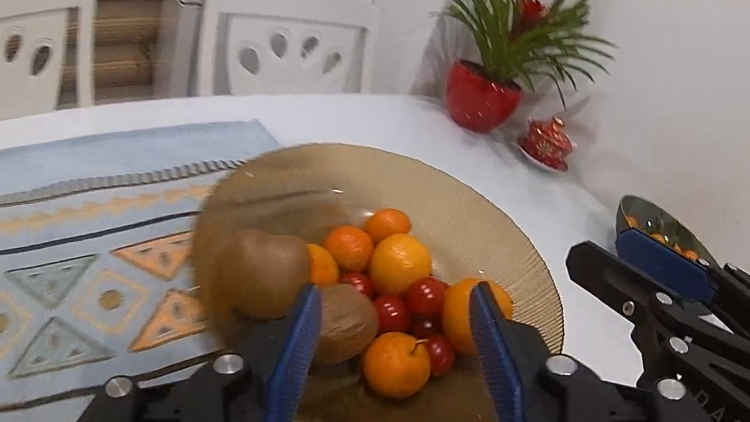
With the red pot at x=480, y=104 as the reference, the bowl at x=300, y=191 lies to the left in the picture.
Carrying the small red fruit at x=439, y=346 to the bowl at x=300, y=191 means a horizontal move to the left in the frame.
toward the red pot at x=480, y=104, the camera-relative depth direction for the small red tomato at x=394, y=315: farther
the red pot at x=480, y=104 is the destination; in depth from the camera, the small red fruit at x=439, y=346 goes farther
